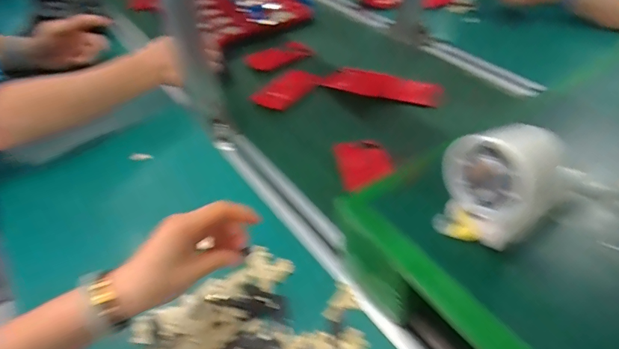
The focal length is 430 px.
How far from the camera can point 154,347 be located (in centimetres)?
43.0

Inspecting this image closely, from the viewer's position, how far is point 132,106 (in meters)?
0.718

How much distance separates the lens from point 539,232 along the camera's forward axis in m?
0.359

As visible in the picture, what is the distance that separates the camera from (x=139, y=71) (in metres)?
0.680

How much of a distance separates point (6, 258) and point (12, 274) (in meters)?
0.049

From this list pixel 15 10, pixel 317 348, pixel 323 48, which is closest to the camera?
pixel 317 348

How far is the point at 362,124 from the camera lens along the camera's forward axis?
0.736 m

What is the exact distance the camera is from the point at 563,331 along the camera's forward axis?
11.76 inches

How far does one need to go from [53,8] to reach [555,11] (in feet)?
3.742

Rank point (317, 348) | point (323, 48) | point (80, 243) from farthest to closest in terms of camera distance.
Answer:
1. point (80, 243)
2. point (323, 48)
3. point (317, 348)

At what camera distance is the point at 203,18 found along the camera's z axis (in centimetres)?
99.4

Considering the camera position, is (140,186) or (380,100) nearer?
(380,100)

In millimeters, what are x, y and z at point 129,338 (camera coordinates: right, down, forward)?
(-184, 167, 440)

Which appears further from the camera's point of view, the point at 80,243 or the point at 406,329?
the point at 80,243

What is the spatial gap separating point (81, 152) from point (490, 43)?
0.813 m

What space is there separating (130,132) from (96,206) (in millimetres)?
206

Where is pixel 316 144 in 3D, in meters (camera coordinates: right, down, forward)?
(0.012, -0.052, 0.747)

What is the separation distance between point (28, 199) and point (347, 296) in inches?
25.44

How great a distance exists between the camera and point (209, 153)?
855mm

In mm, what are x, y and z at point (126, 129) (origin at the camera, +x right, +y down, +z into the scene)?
(-315, -77, 742)

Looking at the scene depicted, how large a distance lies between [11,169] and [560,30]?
3.311 ft

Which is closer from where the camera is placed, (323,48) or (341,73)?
(341,73)

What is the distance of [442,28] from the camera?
2.886ft
